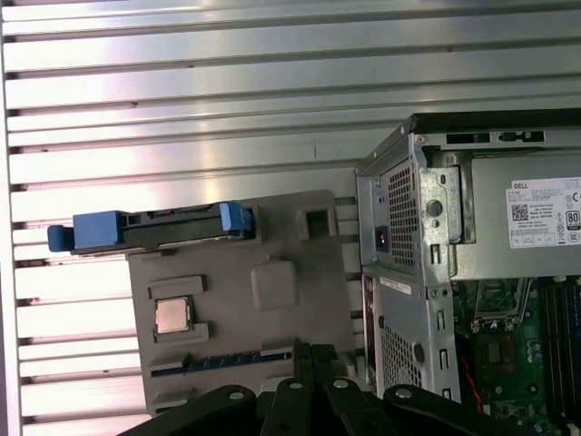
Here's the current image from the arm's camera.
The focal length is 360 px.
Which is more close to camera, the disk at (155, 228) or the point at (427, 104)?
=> the disk at (155, 228)
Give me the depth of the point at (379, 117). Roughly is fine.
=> 386 millimeters
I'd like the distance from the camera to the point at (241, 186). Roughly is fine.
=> 379 millimeters
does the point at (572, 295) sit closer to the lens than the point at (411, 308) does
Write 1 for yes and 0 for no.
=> 0
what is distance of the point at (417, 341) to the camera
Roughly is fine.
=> 224 millimeters
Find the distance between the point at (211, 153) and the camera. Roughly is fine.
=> 381 millimeters
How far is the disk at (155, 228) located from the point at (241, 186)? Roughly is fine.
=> 166 millimeters
